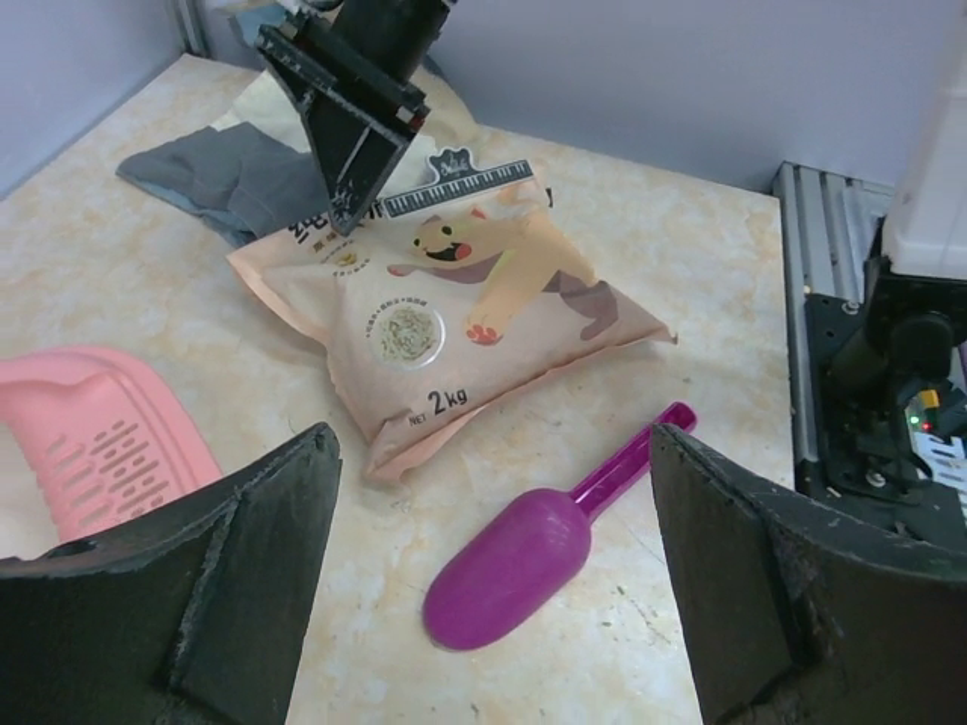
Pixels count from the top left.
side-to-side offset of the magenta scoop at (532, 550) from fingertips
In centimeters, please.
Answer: That's 2.3 cm to the right.
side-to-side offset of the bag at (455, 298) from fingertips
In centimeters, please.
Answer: That's 2.7 cm to the left.
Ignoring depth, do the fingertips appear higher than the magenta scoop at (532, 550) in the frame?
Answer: Yes.
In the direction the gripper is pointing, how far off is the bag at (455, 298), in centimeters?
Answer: 20.9 cm forward.
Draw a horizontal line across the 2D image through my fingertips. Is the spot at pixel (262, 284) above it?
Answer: Yes.
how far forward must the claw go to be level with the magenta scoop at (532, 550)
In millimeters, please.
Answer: Approx. 57 mm.
